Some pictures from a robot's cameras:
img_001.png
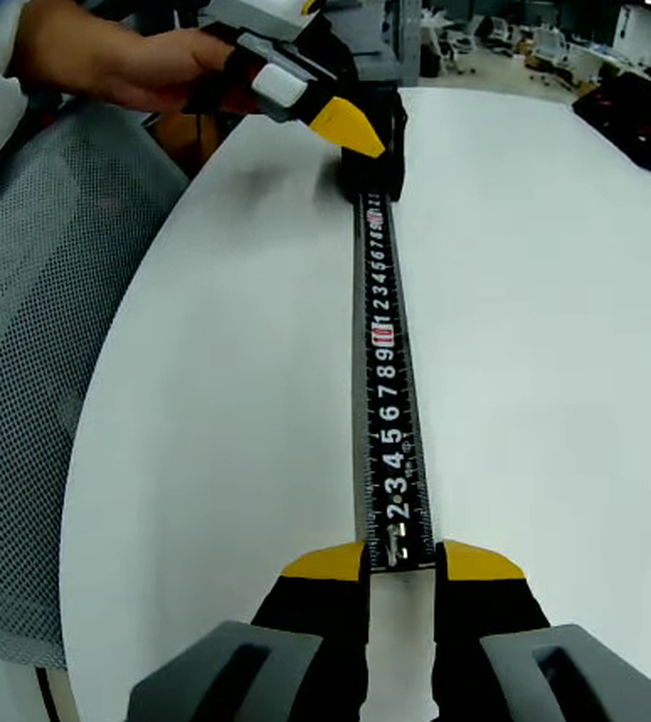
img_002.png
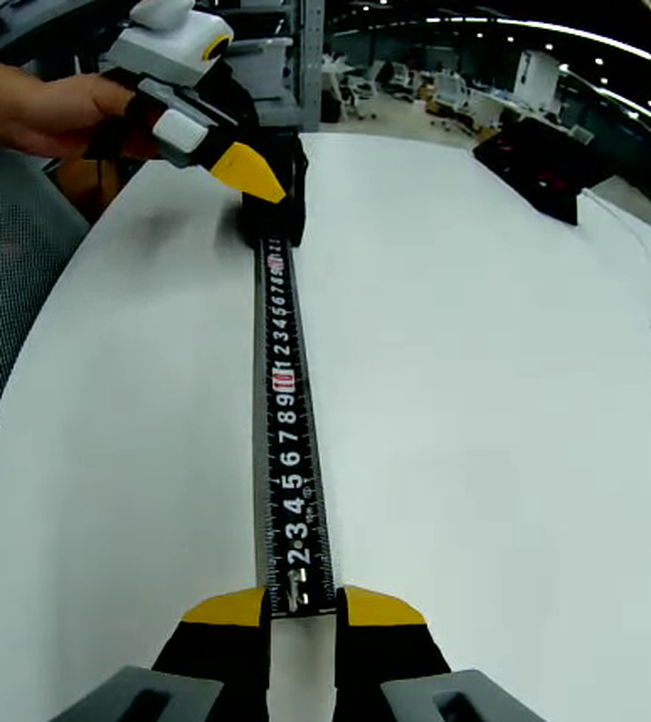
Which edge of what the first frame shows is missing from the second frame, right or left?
Left
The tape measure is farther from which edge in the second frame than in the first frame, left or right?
Right
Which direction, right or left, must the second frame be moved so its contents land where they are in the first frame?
Right
